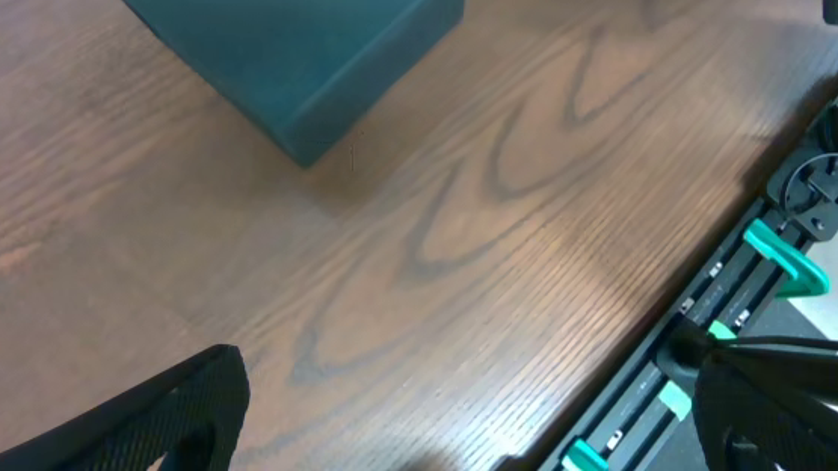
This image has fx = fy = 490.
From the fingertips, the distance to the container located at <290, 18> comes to 33 centimeters.
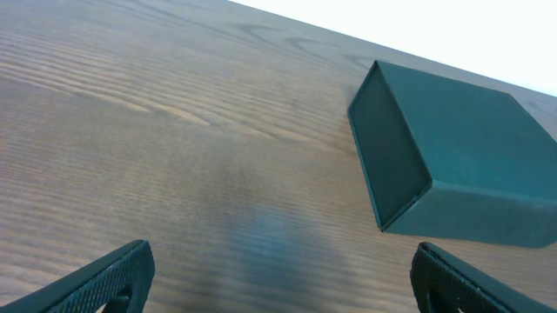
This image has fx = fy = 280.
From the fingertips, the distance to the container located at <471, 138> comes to 26 centimeters.
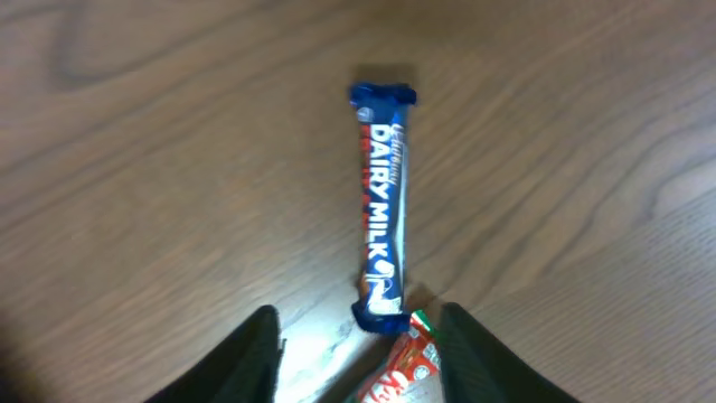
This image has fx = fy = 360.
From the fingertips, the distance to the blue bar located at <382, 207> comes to 12 centimeters.
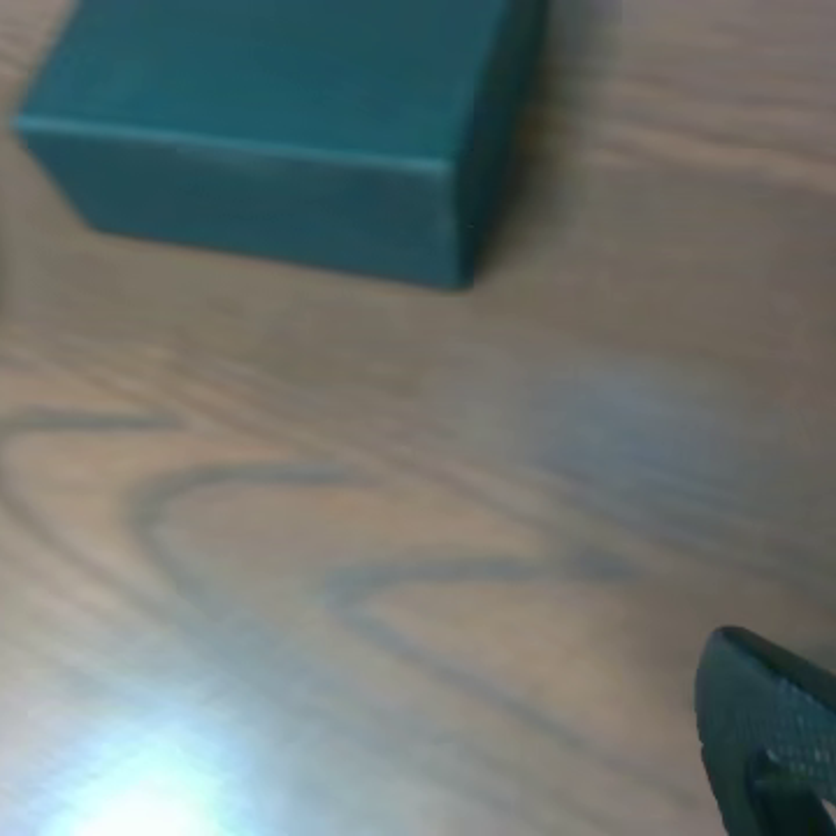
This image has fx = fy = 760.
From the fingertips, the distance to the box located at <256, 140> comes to 24 centimeters.
